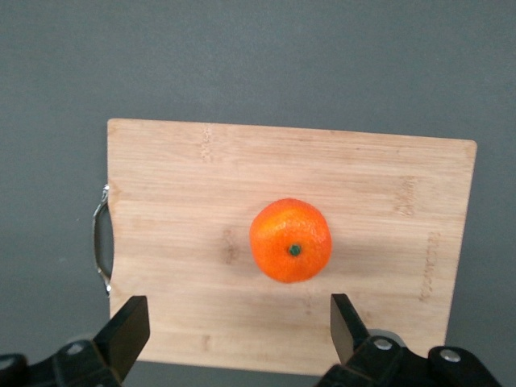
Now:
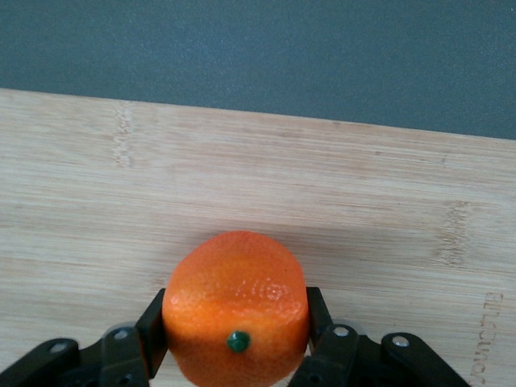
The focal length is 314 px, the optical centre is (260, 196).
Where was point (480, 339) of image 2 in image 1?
[427, 262]
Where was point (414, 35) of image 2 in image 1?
[379, 75]
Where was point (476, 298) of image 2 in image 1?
[423, 236]
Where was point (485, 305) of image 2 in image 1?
[429, 240]
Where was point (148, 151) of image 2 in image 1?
[221, 152]
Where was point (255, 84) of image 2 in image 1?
[283, 109]
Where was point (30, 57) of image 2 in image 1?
[148, 99]
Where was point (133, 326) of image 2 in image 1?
on the gripper
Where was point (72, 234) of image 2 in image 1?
[176, 203]
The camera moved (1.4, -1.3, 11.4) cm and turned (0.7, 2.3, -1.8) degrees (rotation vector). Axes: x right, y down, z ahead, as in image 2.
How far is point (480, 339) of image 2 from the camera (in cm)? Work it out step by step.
In image 1: (427, 262)
Lens distortion: small
With the camera's turn undone = (427, 262) rotated by (-0.7, -2.3, 1.8) degrees = (409, 270)
Disparity in x = 409 − 480 = -71 px
Pixels from centre = 409 − 260 = 149 px
Depth = (focal length × move right − pixels from centre × move ahead) ÷ disparity = (314 × 1.4 − 149 × 11.4) ÷ (-71) = (439.6 − 1698.6) ÷ (-71) = -1259 ÷ (-71) = 17.7 cm
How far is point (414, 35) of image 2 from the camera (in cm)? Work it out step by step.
In image 1: (379, 75)
Lens distortion: small
With the camera's turn undone = (379, 75) rotated by (-0.7, -2.3, 1.8) degrees = (368, 85)
Disparity in y = 85 − 35 = 50 px
Pixels from centre = 85 − 196 = -111 px
Depth = (focal length × move down − pixels from centre × move ahead) ÷ disparity = (314 × (-1.3) − (-111) × 11.4) ÷ 50 = (-408.2 − (-1265.4)) ÷ 50 = 857.2 ÷ 50 = 17.1 cm
